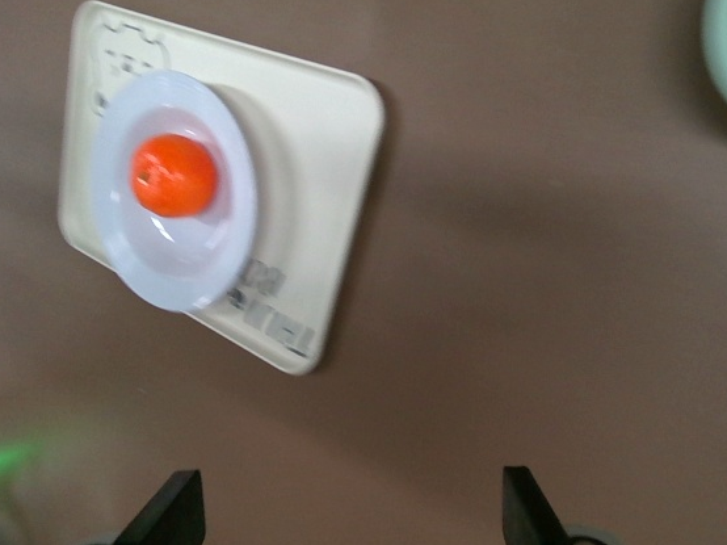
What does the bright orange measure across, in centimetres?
7.1
